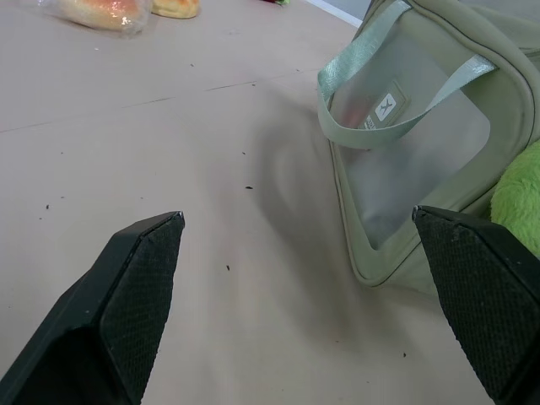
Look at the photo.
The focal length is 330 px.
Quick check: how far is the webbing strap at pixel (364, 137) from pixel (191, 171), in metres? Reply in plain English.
In the real scene, the webbing strap at pixel (364, 137) and pixel (191, 171) are separated by 0.136 metres, point to point.
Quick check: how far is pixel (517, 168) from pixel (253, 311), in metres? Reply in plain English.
In the real scene, pixel (517, 168) and pixel (253, 311) are separated by 0.151 metres, point to point.
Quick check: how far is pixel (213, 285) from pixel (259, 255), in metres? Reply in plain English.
In the real scene, pixel (213, 285) and pixel (259, 255) are separated by 0.040 metres, point to point.
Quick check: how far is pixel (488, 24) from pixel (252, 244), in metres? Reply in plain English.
In the real scene, pixel (488, 24) and pixel (252, 244) are separated by 0.183 metres, point to point.
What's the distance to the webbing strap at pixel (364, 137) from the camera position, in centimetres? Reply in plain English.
Relative to the camera, the webbing strap at pixel (364, 137) sits at a depth of 19.7 centimetres.
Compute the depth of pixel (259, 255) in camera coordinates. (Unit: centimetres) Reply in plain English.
Pixel (259, 255) sits 23.0 centimetres from the camera.
